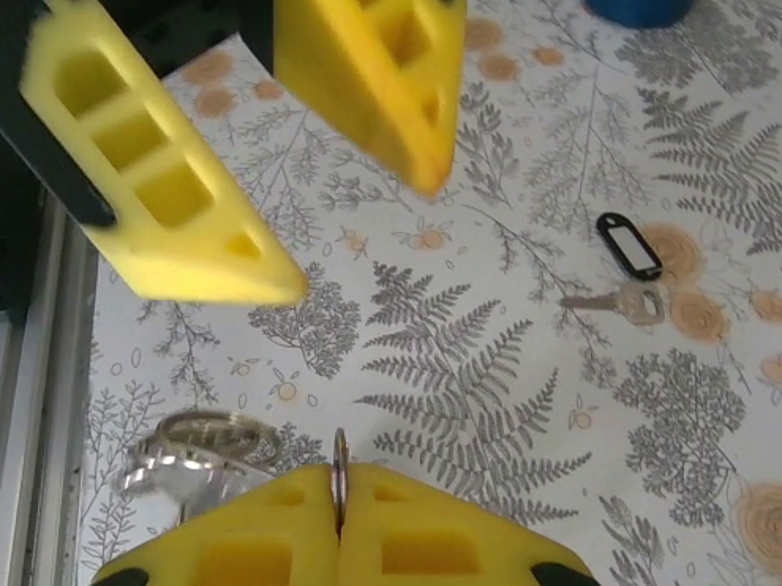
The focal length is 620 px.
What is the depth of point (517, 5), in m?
0.478
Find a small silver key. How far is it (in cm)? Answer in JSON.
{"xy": [618, 304], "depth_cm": 32.8}
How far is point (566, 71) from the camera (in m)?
0.433
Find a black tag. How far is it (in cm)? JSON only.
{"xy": [629, 244], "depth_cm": 34.7}
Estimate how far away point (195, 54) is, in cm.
16.2
